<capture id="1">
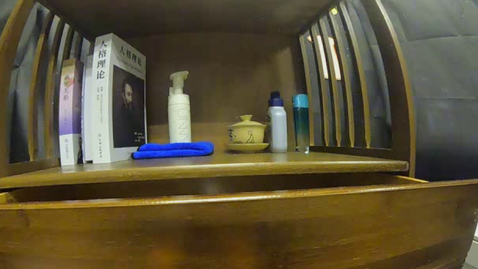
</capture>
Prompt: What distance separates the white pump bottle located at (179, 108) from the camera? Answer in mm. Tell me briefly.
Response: I'd estimate 491 mm.

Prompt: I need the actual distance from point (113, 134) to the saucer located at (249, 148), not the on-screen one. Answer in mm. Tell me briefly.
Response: They're about 244 mm apart.

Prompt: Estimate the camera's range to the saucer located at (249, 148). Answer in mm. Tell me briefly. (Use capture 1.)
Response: 485 mm or so.

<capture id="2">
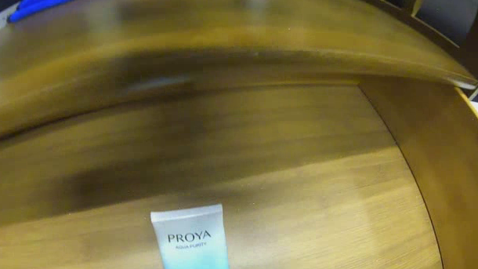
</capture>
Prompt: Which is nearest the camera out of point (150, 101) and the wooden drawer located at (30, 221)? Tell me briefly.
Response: Looks like the wooden drawer located at (30, 221).

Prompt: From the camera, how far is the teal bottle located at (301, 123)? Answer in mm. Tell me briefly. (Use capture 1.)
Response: About 547 mm from the camera.

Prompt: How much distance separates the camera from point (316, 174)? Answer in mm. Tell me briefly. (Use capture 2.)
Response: Depth: 203 mm.

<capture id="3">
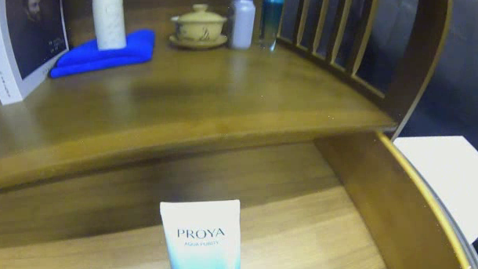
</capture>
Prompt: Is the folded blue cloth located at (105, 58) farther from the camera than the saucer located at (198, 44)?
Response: No

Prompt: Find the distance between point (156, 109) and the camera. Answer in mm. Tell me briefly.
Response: Somewhere near 212 mm.

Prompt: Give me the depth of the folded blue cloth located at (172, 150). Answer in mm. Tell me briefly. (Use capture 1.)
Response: 442 mm from the camera.

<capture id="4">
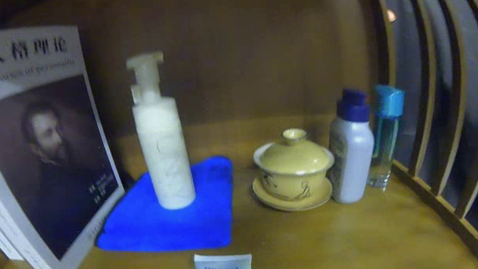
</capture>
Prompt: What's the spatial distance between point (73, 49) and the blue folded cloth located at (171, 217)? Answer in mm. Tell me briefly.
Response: Roughly 230 mm in a straight line.

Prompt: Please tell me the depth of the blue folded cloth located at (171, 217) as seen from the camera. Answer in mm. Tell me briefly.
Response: 227 mm, roughly.

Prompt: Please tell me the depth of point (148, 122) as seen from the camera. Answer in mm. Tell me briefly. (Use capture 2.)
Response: Point (148, 122) sits about 213 mm away.

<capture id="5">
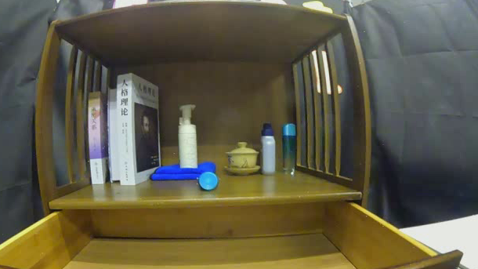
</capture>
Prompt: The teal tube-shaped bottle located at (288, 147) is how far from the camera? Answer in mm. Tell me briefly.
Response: I'd say 653 mm.

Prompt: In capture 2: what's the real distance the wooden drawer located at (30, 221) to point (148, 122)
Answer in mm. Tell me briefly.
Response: It's about 138 mm.

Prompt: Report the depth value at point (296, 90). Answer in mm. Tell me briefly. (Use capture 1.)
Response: Somewhere near 644 mm.

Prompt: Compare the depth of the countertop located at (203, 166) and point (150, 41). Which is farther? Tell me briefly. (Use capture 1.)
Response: Point (150, 41) is more distant.

